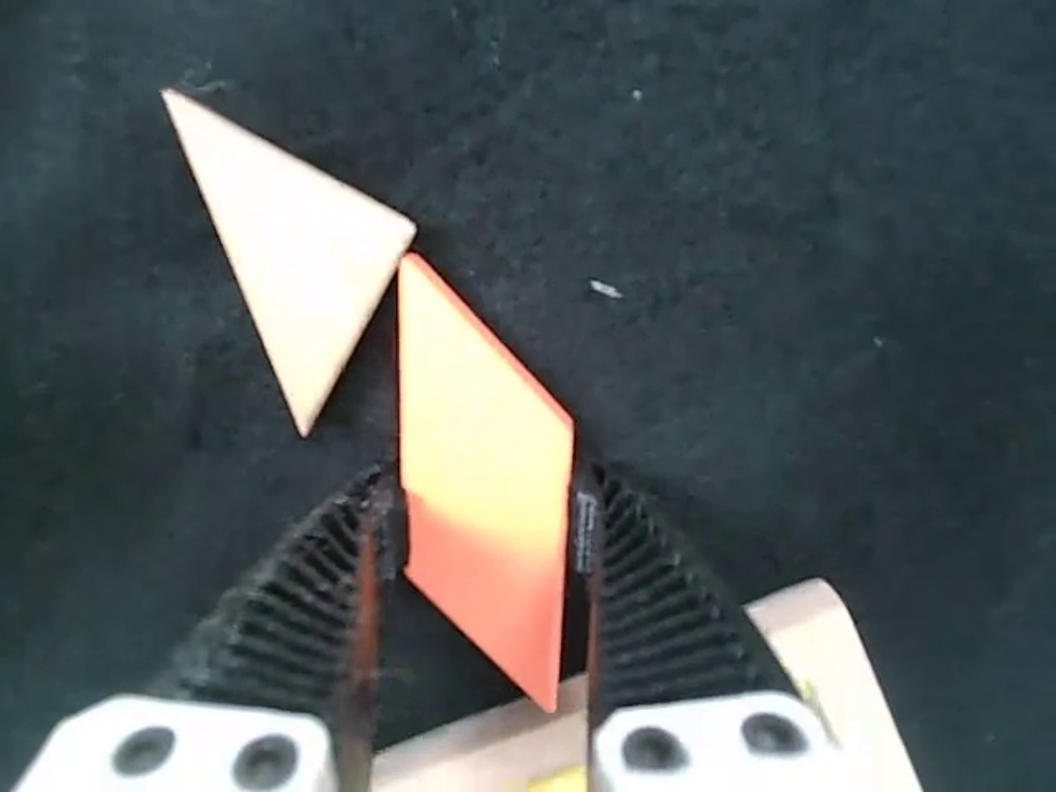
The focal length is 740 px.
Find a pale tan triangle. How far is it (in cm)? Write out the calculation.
Location: (297, 248)
Endpoints: (229, 264), (379, 203)
Apparent span = √((379 − 229)² + (264 − 203)²) = 162 px
Real span ≈ 2.3 cm
Depth = focal length × real span ÷ apparent span = 740 × 2.3 ÷ 162 = 10.5 cm
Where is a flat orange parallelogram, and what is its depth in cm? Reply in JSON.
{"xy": [484, 396], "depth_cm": 11.4}
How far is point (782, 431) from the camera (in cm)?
11.9
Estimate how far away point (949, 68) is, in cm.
10.5
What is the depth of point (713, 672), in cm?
8.6
